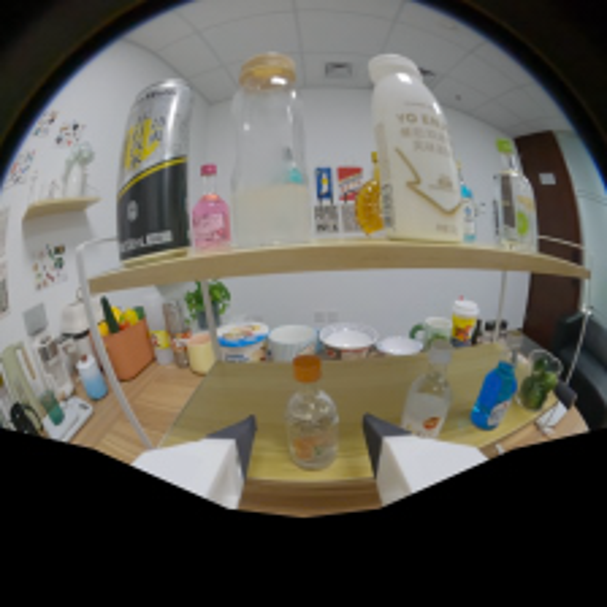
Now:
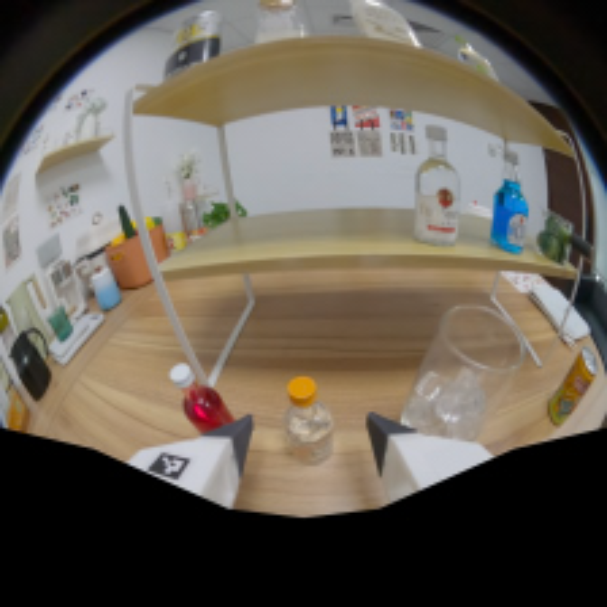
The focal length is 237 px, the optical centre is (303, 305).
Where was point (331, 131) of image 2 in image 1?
[316, 205]
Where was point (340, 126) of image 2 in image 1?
[324, 199]
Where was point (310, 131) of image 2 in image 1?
[295, 205]
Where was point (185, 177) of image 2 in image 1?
hidden
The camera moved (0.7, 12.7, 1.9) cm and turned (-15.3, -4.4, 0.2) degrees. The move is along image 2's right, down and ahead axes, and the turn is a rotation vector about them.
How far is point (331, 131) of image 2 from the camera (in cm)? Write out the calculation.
Same point in image 1: (316, 205)
Lens distortion: too large to triangulate
Depth by eye ~ 147.6 cm
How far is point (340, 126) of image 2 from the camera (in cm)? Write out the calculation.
Same point in image 1: (324, 199)
Lens distortion: too large to triangulate
Depth by eye ~ 144.2 cm
